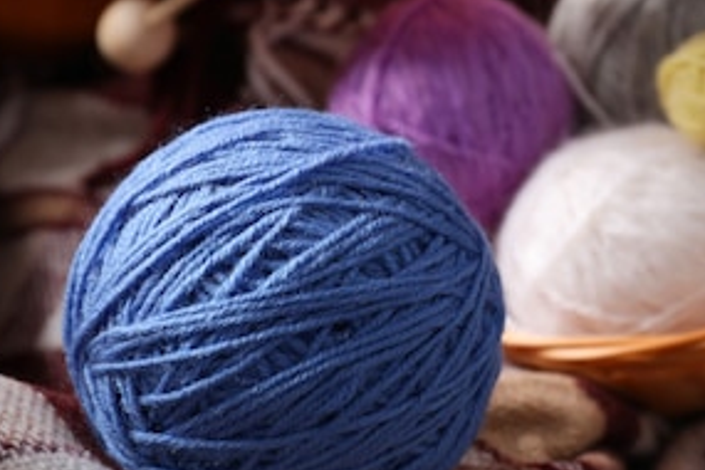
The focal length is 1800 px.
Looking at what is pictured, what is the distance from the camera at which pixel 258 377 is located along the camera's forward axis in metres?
0.58

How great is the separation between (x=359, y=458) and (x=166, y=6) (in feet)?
0.98

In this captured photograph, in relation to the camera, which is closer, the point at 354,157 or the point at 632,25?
the point at 354,157

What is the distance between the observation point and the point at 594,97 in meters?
0.85

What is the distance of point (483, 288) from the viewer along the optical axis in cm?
62

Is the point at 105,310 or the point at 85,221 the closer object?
the point at 105,310

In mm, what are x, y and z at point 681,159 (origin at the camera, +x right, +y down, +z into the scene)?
(143, -32, 773)

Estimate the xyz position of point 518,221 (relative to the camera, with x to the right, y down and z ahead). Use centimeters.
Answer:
(7, -1, 79)

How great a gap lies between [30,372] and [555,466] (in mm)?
250

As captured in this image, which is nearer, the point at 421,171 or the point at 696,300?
the point at 421,171

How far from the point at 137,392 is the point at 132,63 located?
28cm

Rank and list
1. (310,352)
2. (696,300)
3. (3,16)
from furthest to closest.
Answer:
1. (3,16)
2. (696,300)
3. (310,352)

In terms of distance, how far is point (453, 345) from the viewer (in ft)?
1.98

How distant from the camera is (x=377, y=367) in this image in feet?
1.93

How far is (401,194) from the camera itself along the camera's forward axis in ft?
1.97

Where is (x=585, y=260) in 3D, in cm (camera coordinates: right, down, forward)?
(10, 1, 75)

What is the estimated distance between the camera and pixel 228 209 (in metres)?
0.59

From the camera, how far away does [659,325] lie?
747 millimetres

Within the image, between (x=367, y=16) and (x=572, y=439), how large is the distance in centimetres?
26

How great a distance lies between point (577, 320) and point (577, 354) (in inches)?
1.2

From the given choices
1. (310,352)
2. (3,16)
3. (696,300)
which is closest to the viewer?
(310,352)

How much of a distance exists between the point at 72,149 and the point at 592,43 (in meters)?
0.27

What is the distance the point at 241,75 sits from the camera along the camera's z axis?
0.90m
